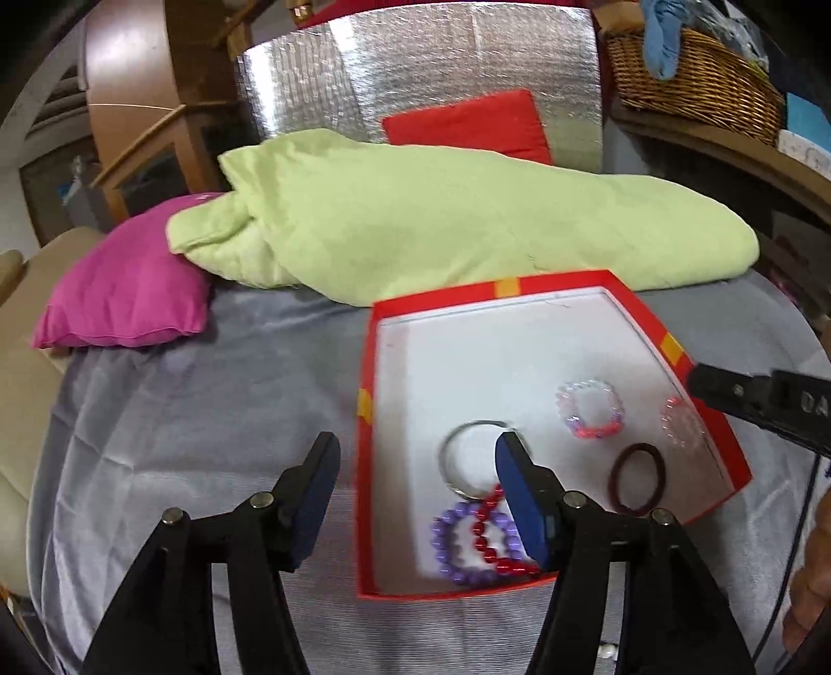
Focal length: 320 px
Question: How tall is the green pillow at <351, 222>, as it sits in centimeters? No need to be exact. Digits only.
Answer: 21

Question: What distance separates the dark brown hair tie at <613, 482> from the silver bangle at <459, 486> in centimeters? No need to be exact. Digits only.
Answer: 10

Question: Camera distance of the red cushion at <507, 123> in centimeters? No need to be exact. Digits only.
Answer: 62

